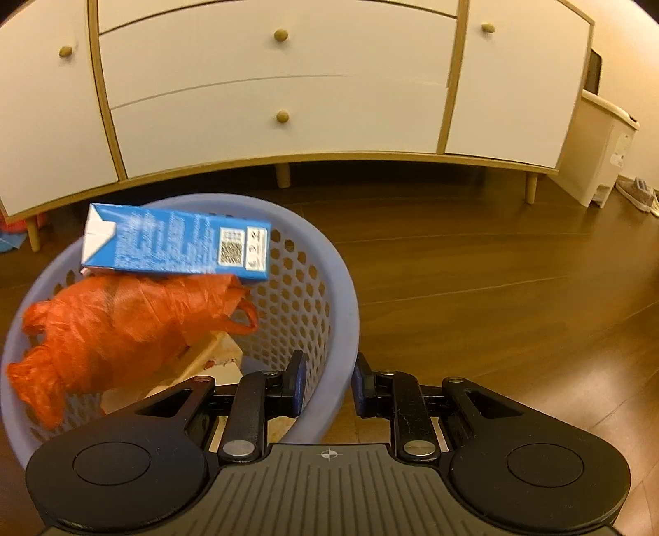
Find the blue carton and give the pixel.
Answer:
(177, 248)

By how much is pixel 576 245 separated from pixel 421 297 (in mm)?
518

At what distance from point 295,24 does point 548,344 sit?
62.6 cm

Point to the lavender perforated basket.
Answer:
[325,289]

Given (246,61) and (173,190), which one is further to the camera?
(173,190)

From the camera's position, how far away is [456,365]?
344 mm

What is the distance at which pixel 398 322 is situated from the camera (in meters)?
0.395

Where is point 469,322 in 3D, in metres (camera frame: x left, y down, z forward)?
(-0.212, 0.058, 0.392)

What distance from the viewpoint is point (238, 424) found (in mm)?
64

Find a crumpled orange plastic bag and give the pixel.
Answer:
(107, 330)

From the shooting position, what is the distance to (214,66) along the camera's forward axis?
375 millimetres

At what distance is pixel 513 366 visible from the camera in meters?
0.336

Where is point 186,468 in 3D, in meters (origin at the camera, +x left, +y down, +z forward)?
(0.025, 0.035, 0.046)

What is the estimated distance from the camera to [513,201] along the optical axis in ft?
2.197

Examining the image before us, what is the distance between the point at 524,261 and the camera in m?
0.493

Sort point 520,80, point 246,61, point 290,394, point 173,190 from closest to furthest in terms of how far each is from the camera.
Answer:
point 290,394 → point 246,61 → point 520,80 → point 173,190

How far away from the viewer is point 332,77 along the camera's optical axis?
42.5 centimetres

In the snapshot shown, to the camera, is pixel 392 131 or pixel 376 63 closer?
pixel 376 63

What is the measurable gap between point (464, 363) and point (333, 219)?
0.343 metres

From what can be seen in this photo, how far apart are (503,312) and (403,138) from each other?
36.1 cm
